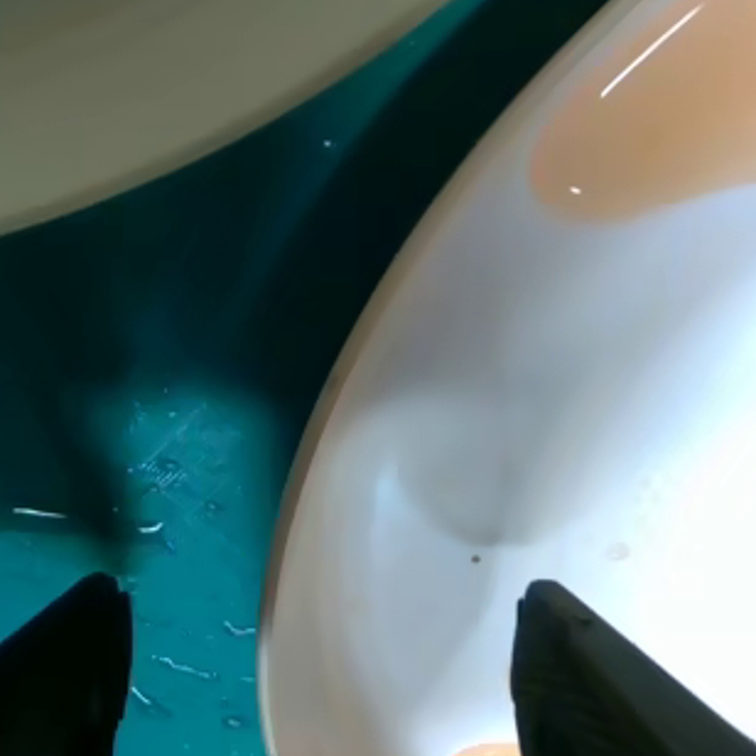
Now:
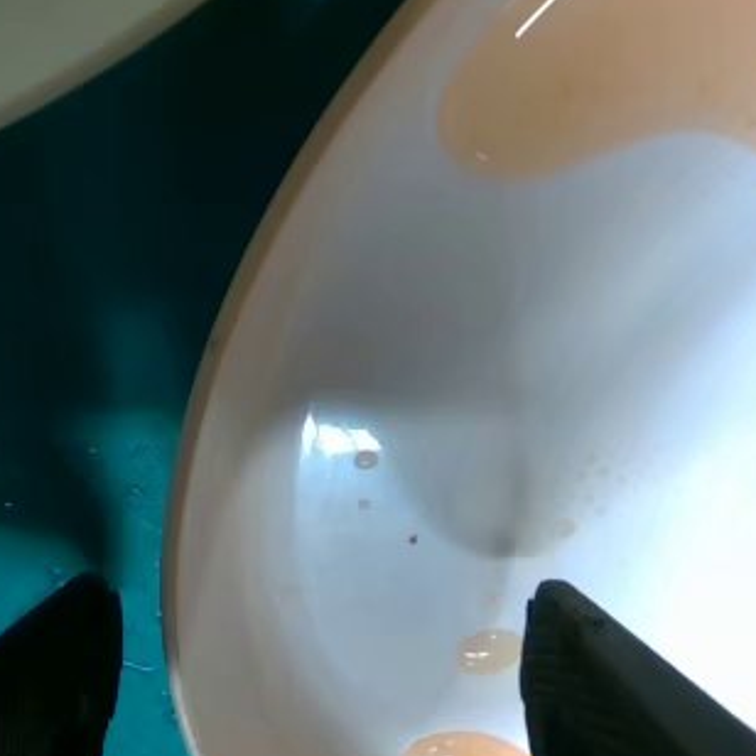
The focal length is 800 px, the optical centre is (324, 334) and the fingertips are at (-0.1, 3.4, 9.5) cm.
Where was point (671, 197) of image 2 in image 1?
[736, 243]
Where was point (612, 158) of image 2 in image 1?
[694, 204]
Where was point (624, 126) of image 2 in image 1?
[706, 172]
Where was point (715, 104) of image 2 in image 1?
out of view
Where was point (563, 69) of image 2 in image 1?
[644, 123]
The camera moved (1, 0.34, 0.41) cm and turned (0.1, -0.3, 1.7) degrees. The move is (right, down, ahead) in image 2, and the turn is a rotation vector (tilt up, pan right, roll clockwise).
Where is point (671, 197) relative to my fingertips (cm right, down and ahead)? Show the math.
Same point in image 1: (736, 243)
Lens distortion: small
With the camera's turn undone = (736, 243) rotated by (-0.1, 0.3, -1.7) degrees = (738, 232)
Disparity in x = 738 - 671 = 67 px
Pixels from centre = 738 - 324 = 414 px
Depth = (focal length * move right - pixels from centre * move ahead) / disparity = (800 * 1 - 414 * 0.41) / 67 = (800 - 169.74) / 67 = 630.26 / 67 = 9.4 cm
Right of the camera = (x - centre x) * depth / focal length = (671 - 324) * 9.4 / 800 = 4.1 cm
Down from the camera = (y - centre y) * depth / focal length = (197 - 334) * 9.4 / 800 = -1.6 cm
From the fingertips = (right, down, depth) - fingertips = (4.1, -1.6, 9.4) - (-0.1, 3.4, 9.5) = (4.2, -5.0, -0.1) cm
Between the fingers? no
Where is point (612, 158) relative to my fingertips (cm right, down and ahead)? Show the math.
Same point in image 1: (694, 204)
Lens distortion: small
With the camera's turn undone = (694, 204) rotated by (-0.1, 0.3, -1.7) degrees = (695, 194)
Disparity in x = 695 - 612 = 83 px
Pixels from centre = 695 - 324 = 371 px
Depth = (focal length * move right - pixels from centre * move ahead) / disparity = (800 * 1 - 371 * 0.41) / 83 = (800 - 152.11) / 83 = 647.89 / 83 = 7.8 cm
Right of the camera = (x - centre x) * depth / focal length = (612 - 324) * 7.8 / 800 = 2.8 cm
Down from the camera = (y - centre y) * depth / focal length = (158 - 334) * 7.8 / 800 = -1.7 cm
From the fingertips = (right, down, depth) - fingertips = (2.8, -1.7, 7.8) - (-0.1, 3.4, 9.5) = (2.9, -5.1, -1.7) cm
Between the fingers? no
